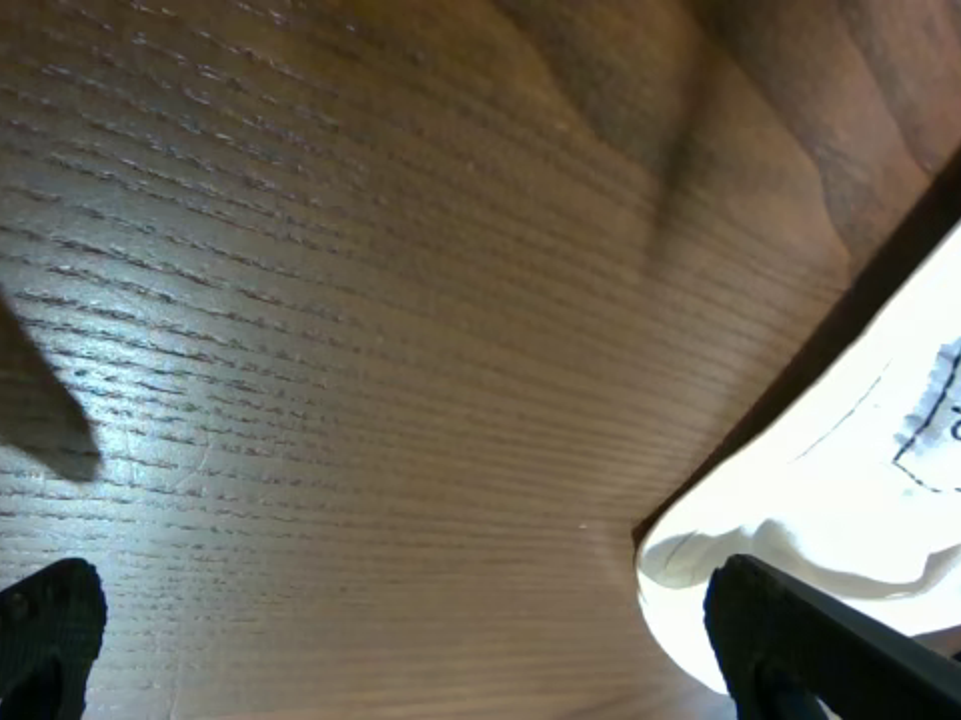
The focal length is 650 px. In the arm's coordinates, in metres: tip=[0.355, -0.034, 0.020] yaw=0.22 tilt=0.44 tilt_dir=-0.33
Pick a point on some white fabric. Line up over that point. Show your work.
White fabric: pixel (879, 497)
Spot straight below the gripper: (338, 444)
Gap right in the image ≈ 0.143 m
Gap up in the image ≈ -0.052 m
Image right, in the arm's axes = (cos(yaw), sin(yaw)) = (cos(0.22), sin(0.22)) = (0.976, 0.218)
Image up, in the arm's axes = (-sin(yaw), cos(yaw)) = (-0.218, 0.976)
Move = gap right × image right + gap up × image up = 0.143 × (0.976, 0.218) + (-0.052) × (-0.218, 0.976) = (0.151, -0.020) m
Target = tip + move = (0.355, -0.034) + (0.151, -0.020) = (0.506, -0.054) m
Length of the move = √(0.151² + (-0.020)²) = 0.152 m
Lined up before moving (within 0.02 m)? 0.152 ≥ 0.02, so no
